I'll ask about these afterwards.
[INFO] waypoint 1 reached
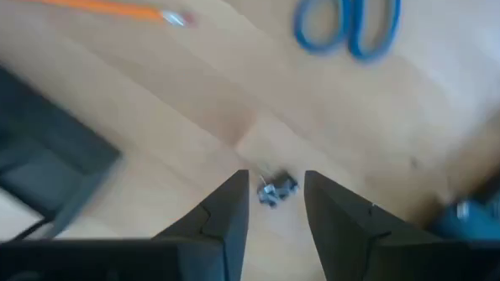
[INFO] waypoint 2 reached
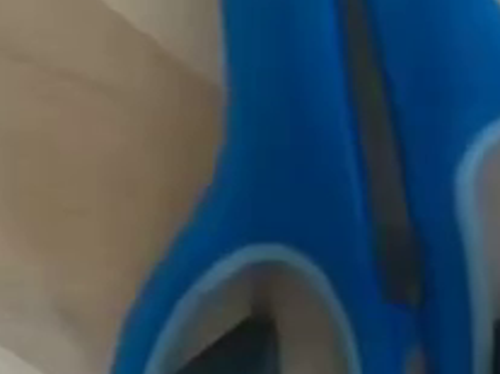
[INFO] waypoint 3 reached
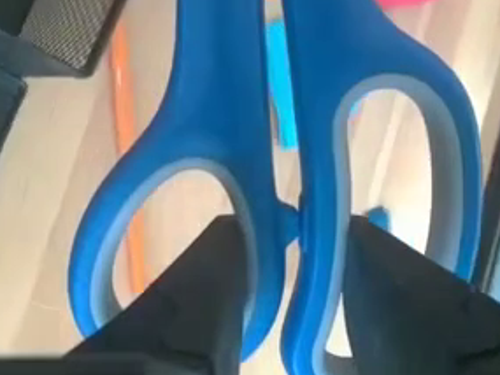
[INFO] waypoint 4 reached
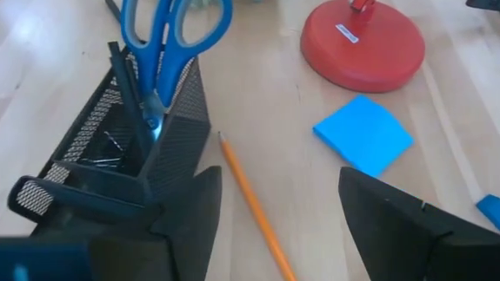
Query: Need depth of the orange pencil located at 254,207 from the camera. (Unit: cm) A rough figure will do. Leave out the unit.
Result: 25
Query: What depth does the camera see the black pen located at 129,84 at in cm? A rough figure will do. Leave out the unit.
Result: 20
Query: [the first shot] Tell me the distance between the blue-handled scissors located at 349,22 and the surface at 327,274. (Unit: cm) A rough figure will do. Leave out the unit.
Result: 18
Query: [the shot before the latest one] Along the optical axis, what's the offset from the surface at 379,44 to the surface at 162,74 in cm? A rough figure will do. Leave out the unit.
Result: 20
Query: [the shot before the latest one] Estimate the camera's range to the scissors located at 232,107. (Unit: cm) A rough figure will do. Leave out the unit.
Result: 10
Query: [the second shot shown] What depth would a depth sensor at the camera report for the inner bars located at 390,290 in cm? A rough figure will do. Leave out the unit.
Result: 10
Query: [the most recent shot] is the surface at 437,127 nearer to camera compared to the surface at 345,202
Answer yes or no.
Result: no
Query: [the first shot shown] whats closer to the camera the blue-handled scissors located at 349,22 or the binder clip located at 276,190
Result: blue-handled scissors
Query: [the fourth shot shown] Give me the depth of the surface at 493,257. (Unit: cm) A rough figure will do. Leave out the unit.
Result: 4
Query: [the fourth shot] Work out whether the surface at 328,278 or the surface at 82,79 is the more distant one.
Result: surface at 82,79
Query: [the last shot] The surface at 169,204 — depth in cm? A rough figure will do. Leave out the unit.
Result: 8
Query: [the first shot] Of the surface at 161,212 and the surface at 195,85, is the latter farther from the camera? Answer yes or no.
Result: no
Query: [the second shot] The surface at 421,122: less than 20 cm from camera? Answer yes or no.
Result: yes
